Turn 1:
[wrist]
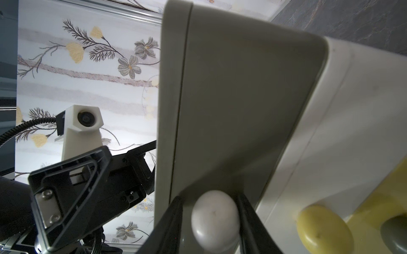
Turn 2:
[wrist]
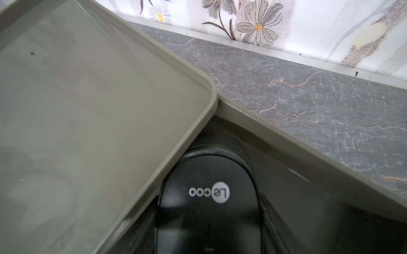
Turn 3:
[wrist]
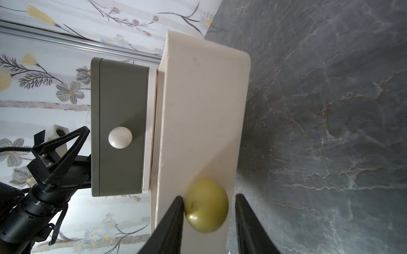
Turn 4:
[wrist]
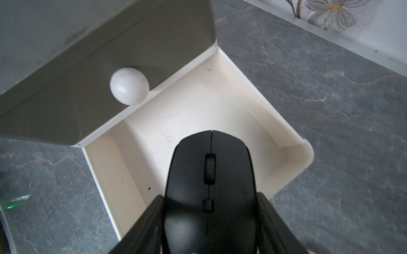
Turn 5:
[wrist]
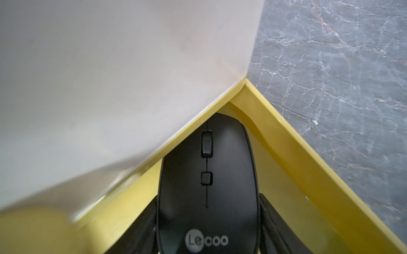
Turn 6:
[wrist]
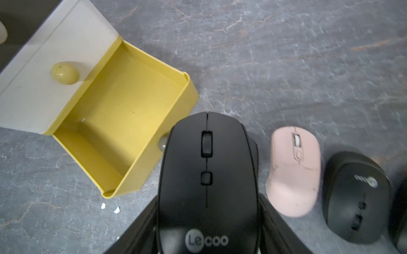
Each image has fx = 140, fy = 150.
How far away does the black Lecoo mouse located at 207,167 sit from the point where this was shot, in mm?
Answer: Around 77 mm.
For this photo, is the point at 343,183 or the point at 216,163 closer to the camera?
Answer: The point at 216,163.
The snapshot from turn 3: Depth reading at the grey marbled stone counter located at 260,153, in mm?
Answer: Around 183 mm.
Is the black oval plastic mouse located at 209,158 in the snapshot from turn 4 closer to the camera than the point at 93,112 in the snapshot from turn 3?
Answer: Yes.
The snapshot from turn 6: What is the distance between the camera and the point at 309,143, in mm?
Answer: Around 186 mm.
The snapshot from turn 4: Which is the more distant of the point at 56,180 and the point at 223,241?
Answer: The point at 56,180.
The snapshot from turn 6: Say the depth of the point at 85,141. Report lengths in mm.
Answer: Around 278 mm.
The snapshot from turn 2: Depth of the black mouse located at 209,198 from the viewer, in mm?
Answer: Around 71 mm.
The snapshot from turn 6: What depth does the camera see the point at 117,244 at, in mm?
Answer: Around 61 mm.
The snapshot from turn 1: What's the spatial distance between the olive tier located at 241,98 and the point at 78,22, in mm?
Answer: Around 867 mm.
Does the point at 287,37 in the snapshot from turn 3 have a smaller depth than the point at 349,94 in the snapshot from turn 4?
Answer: Yes.
